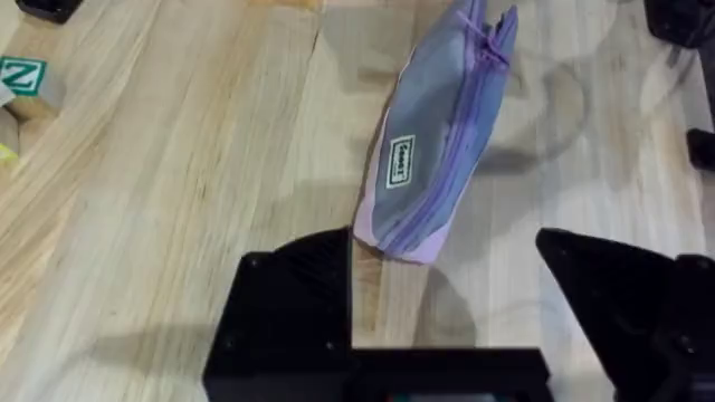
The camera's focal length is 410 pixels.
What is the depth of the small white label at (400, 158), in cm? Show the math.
Real size ~ 3.9 cm
Edge pixels: (398, 186), (403, 136)
Apparent size = sqrt((403 - 398)**2 + (186 - 136)**2) = 50 px
Distance from the camera = focal length * real size / apparent size = 410 * 3.9 / 50 = 32.0 cm
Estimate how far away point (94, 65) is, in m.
0.326
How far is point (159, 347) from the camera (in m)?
0.270
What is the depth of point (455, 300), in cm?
32.4
